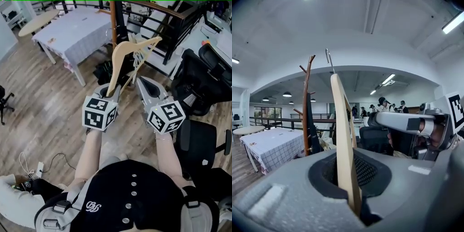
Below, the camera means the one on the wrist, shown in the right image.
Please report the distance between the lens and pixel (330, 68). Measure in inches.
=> In camera coordinates, pixel (330, 68) has a depth of 51.5 in.
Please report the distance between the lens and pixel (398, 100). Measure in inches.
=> In camera coordinates, pixel (398, 100) has a depth of 165.4 in.
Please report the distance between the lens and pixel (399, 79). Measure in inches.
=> In camera coordinates, pixel (399, 79) has a depth of 118.6 in.
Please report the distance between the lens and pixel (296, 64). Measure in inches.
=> In camera coordinates, pixel (296, 64) has a depth of 49.9 in.
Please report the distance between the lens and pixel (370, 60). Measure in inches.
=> In camera coordinates, pixel (370, 60) has a depth of 48.0 in.
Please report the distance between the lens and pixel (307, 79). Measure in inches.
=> In camera coordinates, pixel (307, 79) has a depth of 19.7 in.
